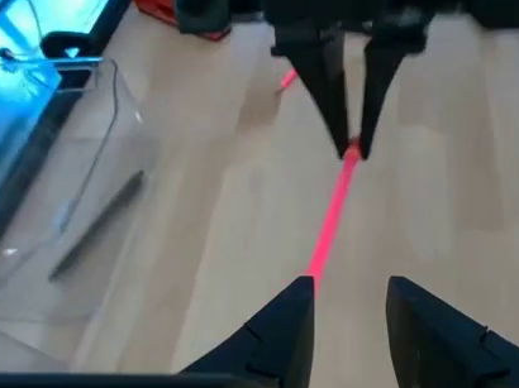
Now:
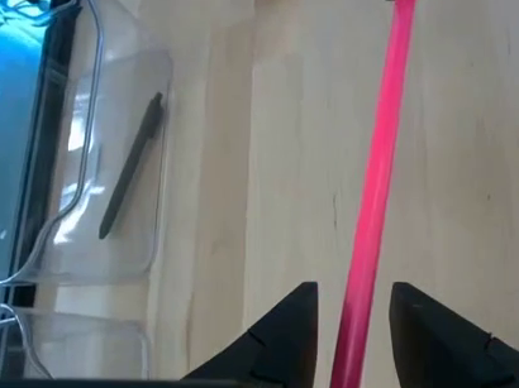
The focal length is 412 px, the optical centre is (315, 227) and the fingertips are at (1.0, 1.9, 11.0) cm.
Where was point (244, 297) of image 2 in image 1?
[176, 352]
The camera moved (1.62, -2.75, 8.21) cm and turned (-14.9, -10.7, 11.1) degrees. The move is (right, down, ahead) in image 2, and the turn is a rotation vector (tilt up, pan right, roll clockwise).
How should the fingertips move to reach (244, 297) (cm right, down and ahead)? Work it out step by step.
Same point in image 1: (176, 352)
Lens distortion: small
Without the rotation = (176, 352) rotated by (14.9, 10.7, -11.1) degrees = (276, 254)
Shift in y = 254 - 297 = -43 px
Pixels from centre = 254 - 227 = 27 px
Depth = (focal length * move down - pixels from centre * move ahead) / shift = (412 * (-2.75) - 27 * 8.21) / (-43) = (-1133 - 221.67) / (-43) = -1354.67 / (-43) = 31.5 cm
Right of the camera = (x - centre x) * depth / focal length = (244 - 315) * 31.5 / 412 = -5.4 cm
Down from the camera = (y - centre y) * depth / focal length = (297 - 227) * 31.5 / 412 = 5.4 cm
From the fingertips = (right, down, depth) - fingertips = (-5.4, 5.4, 31.5) - (1.0, 1.9, 11.0) = (-6.4, 3.5, 20.5) cm
Between the fingers? no
